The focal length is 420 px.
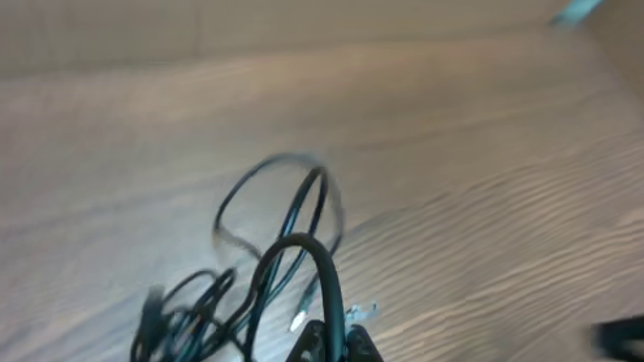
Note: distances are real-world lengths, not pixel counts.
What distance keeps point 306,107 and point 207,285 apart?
0.815 ft

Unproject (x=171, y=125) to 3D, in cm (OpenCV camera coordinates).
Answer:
(-16.4, -6.0, 47.1)

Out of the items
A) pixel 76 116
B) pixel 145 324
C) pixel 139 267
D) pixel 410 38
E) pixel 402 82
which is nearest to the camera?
pixel 145 324

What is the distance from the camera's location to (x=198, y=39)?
0.502 metres

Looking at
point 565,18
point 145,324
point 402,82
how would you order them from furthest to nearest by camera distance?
1. point 565,18
2. point 402,82
3. point 145,324

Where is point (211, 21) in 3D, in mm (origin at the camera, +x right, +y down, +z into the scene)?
(-124, -179, 486)

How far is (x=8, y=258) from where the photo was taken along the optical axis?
368 millimetres

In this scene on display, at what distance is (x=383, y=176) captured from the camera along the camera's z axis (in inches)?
20.37

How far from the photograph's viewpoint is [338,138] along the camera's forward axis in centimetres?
52.5

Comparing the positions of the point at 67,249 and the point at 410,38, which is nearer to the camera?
the point at 67,249

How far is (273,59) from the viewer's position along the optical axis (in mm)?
556

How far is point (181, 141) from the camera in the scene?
0.465 m

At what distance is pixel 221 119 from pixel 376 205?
0.204 meters

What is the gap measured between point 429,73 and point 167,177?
40.3 cm

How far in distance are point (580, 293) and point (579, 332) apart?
5.2 centimetres

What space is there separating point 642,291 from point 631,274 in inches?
0.97

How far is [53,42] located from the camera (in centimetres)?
43.3

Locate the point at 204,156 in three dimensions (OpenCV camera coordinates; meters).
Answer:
(-0.126, -0.026, 0.464)

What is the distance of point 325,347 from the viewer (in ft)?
0.274

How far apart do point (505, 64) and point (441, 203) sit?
321 millimetres

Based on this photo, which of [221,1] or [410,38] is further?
[410,38]

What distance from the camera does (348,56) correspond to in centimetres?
59.6

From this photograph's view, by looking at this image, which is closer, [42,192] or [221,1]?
[42,192]
